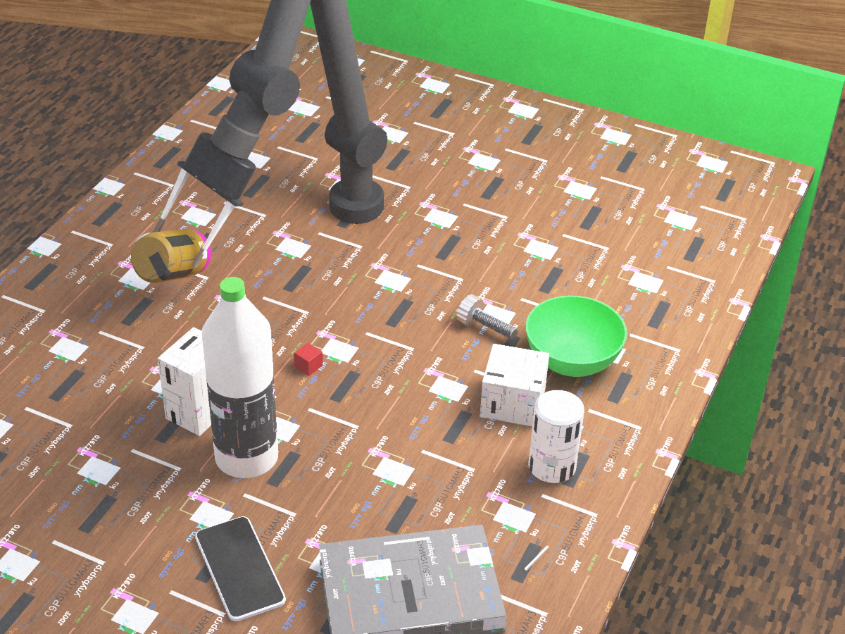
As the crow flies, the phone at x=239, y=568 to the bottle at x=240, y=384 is 0.24 m.
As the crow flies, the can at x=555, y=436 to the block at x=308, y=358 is 0.41 m.
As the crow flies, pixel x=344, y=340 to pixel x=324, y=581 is 0.48 m.
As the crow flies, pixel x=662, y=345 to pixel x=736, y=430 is 0.89 m.
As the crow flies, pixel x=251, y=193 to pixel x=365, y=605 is 0.90 m.
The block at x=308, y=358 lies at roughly 2.09 m from the camera.
